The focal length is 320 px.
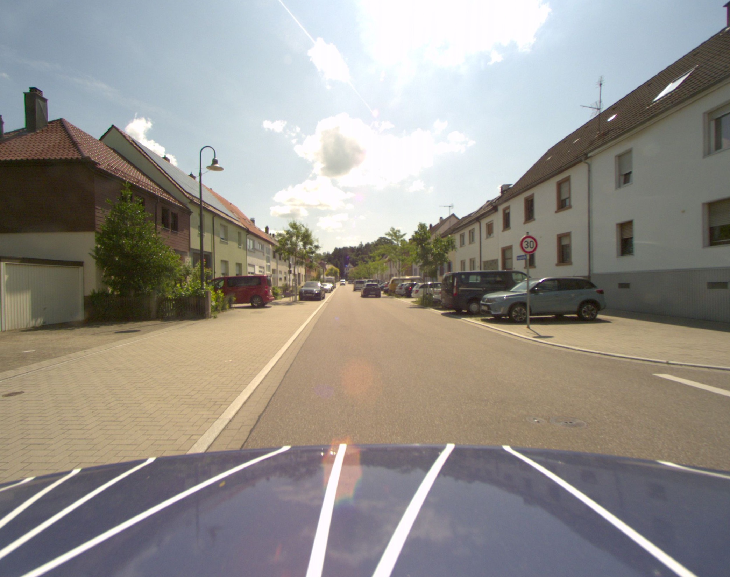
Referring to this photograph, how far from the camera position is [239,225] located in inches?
1098

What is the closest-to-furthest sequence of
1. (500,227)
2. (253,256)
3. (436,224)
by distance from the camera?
1. (500,227)
2. (253,256)
3. (436,224)

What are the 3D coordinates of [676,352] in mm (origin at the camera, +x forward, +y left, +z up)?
(7693, -6945, -1427)

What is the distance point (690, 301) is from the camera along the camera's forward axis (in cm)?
1196

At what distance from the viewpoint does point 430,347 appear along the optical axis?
26.7 feet

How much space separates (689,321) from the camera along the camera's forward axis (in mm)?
11992

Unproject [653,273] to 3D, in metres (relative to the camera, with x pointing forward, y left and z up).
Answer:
(13.34, -11.23, 0.58)

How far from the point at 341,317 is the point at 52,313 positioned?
11.1 m

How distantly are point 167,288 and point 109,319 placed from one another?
94.5 inches

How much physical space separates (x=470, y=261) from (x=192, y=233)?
25.3m

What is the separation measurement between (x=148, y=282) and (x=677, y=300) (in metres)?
20.2

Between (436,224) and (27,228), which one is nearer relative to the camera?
(27,228)

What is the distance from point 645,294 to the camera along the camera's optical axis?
44.8 feet

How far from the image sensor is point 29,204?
38.7 ft

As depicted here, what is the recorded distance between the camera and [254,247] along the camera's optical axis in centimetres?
3400

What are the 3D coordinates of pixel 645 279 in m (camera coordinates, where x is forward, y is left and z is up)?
(13.66, -11.22, 0.38)

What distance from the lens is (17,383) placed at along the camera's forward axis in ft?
15.8

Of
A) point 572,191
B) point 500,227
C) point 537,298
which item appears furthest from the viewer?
point 500,227

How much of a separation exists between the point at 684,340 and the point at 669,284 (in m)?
4.98

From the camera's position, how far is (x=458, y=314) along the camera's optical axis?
15.8m

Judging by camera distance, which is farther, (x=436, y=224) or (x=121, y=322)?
(x=436, y=224)

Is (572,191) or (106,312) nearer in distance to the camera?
(106,312)

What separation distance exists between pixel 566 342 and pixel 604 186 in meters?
10.9
